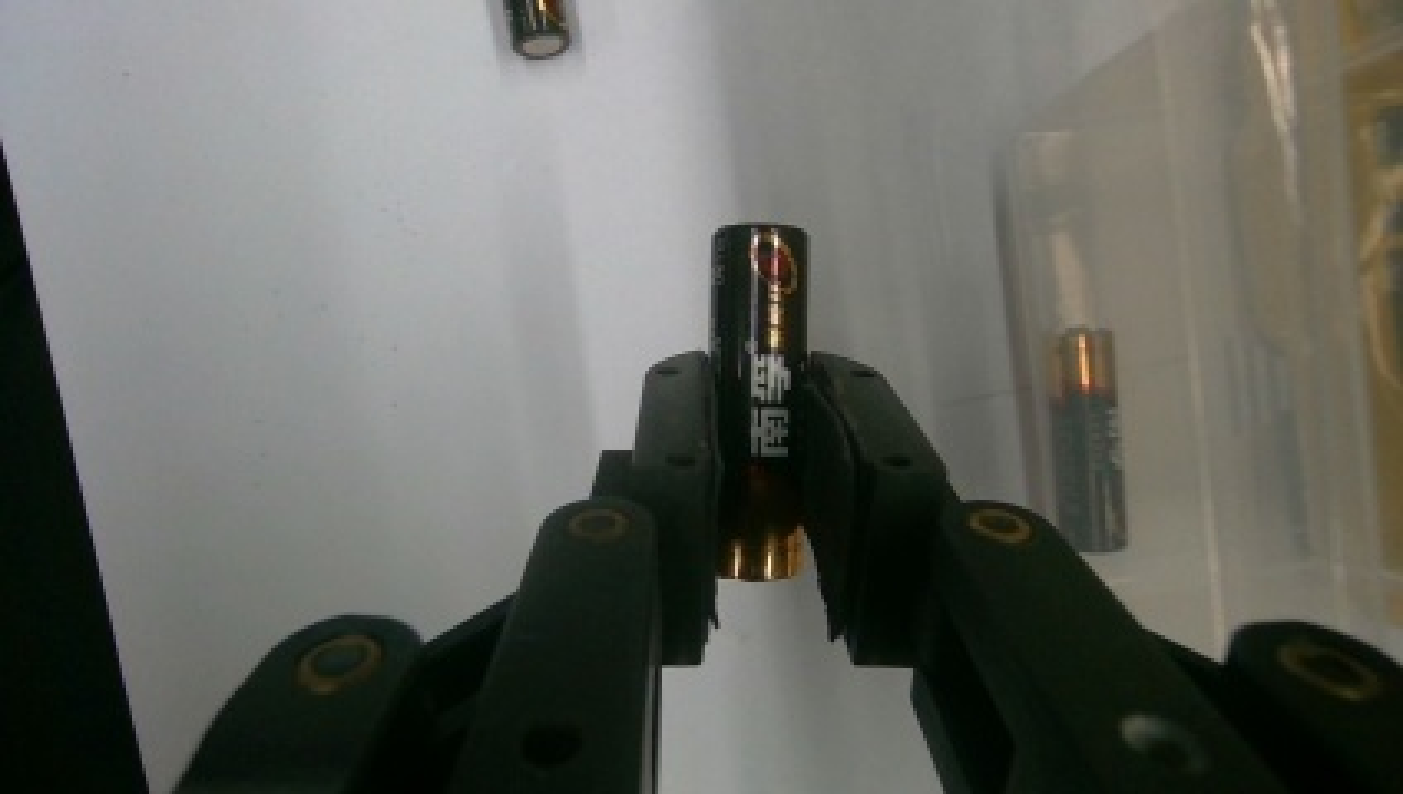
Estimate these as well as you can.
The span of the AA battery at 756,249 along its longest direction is 4 cm.
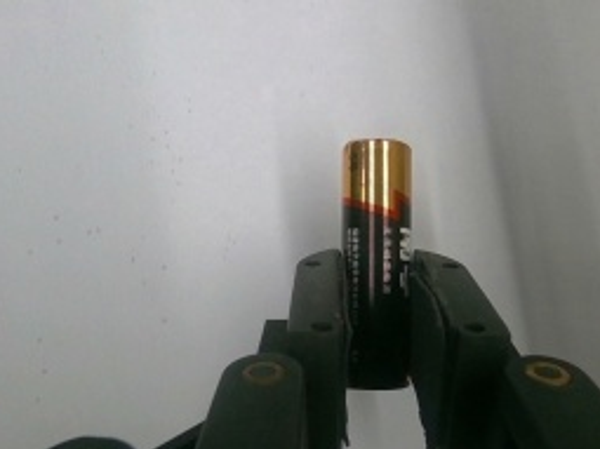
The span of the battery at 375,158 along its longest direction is 5 cm.
